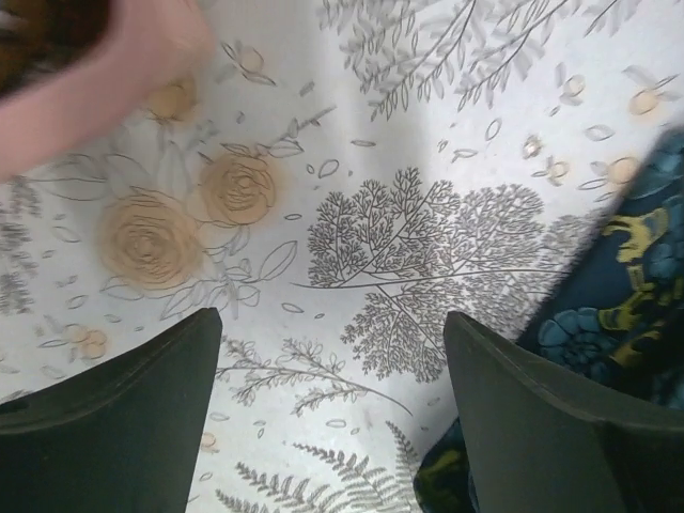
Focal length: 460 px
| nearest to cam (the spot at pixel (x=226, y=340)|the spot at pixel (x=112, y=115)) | the spot at pixel (x=112, y=115) |
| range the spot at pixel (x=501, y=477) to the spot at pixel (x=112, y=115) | 10.6cm |
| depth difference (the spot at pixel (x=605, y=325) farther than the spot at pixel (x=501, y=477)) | 8.3cm |
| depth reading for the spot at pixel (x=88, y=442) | 7.1cm |
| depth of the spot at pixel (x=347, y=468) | 21.1cm |
